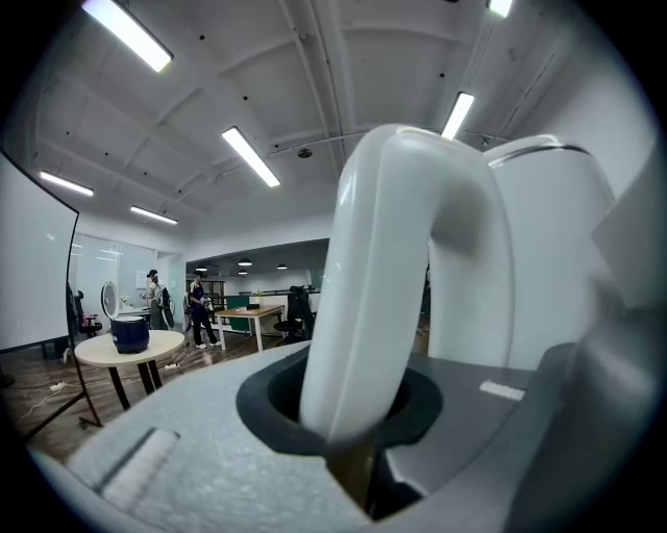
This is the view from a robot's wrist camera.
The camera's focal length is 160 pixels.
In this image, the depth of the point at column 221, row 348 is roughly 257 cm.
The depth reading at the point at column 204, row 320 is 263 cm.
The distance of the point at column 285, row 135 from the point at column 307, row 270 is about 407 cm.
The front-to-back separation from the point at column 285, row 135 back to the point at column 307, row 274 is 328 cm.
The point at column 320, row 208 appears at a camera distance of 345 cm.
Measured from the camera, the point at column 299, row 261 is 550 cm away.
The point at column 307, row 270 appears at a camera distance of 547 cm.
